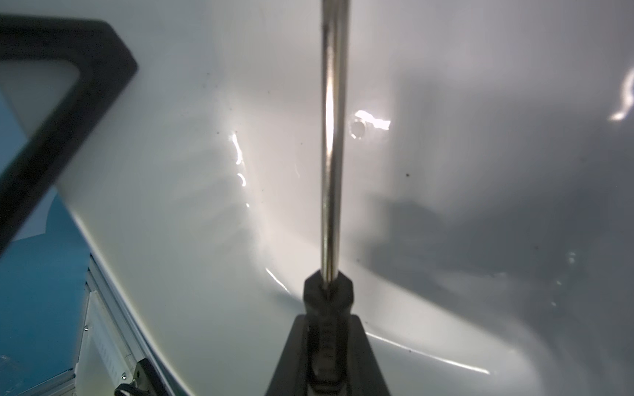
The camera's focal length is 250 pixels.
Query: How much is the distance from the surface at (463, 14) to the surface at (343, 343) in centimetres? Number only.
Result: 10.1
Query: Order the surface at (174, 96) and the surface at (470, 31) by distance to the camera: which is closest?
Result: surface at (470, 31)
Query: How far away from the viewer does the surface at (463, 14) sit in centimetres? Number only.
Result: 7.5
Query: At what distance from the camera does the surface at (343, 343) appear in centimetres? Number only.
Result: 7.8
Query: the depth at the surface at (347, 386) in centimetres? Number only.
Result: 6.5
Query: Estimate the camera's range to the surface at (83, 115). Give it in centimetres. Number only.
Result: 7.0
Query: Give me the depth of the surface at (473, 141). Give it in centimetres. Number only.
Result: 8.5
